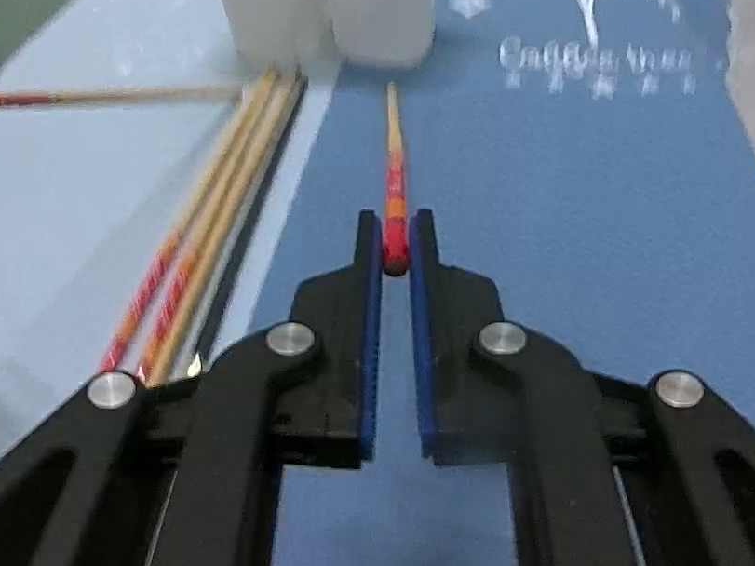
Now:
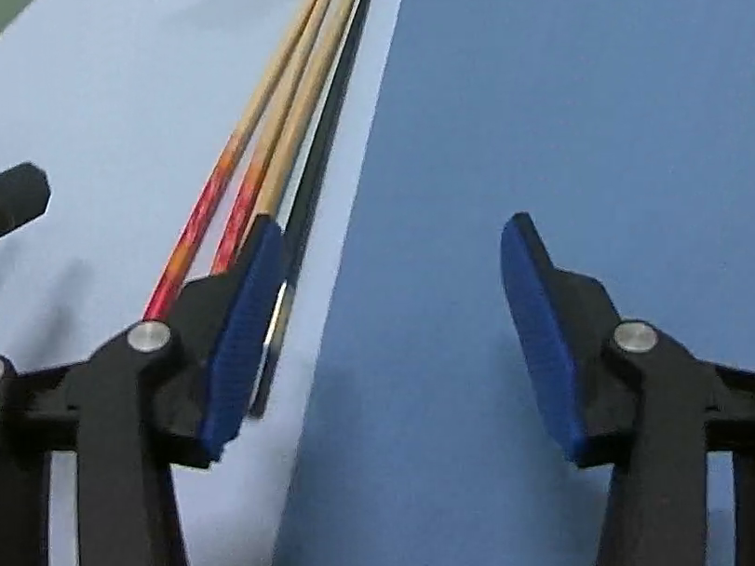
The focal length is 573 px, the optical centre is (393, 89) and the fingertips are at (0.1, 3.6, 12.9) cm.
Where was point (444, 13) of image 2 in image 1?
[361, 130]
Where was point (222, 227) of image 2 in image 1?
[160, 308]
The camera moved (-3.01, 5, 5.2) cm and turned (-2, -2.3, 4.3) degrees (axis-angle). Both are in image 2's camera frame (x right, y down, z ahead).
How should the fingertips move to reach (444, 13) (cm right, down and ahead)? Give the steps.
Match in image 1: (361, 130)
Lens distortion: small
Without the rotation = (361, 130) rotated by (2, 2.3, -4.3) degrees = (386, 111)
Shift in y = 111 − 13 = 98 px
Pixels from centre = 111 − 89 = 22 px
Depth = (focal length × move down − pixels from centre × move ahead) ÷ shift = (573 × 5 − 22 × 5.2) ÷ 98 = (2865 − 114.4) ÷ 98 = 2750.6 ÷ 98 = 28.1 cm
Right of the camera = (x − centre x) × depth ÷ focal length = (444 − 393) × 28.1 ÷ 573 = 2.5 cm
Down from the camera = (y − centre y) × depth ÷ focal length = (13 − 89) × 28.1 ÷ 573 = -3.7 cm
From the fingertips = (right, down, depth) − fingertips = (2.5, -3.7, 28.1) − (0.1, 3.6, 12.9) = (2.4, -7.3, 15.2) cm
Between the fingers? no
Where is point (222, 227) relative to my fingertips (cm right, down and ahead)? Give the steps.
Match in image 1: (160, 308)
Lens distortion: too large to triangulate
Depth by eye ≈ 18.9 cm
Right of the camera ≈ -5.9 cm
Down from the camera ≈ 4.8 cm
From the fingertips = (right, down, depth) − fingertips = (-5.9, 4.8, 18.9) − (0.1, 3.6, 12.9) = (-6.0, 1.2, 6.0) cm
Between the fingers? no
